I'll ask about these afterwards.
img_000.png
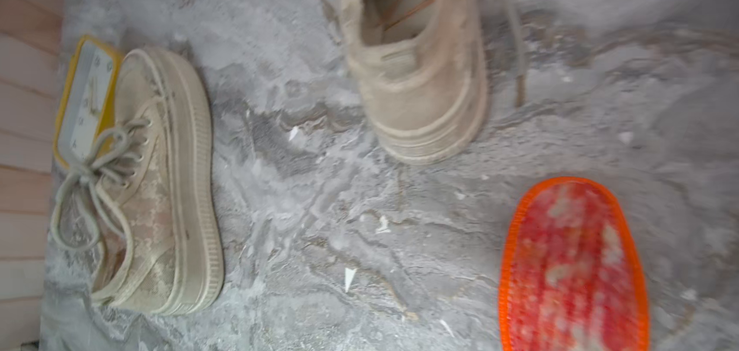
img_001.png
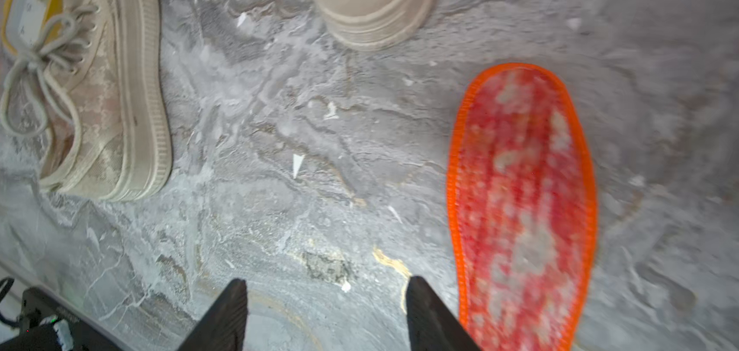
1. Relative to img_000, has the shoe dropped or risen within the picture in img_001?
risen
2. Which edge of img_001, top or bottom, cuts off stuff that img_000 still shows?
top
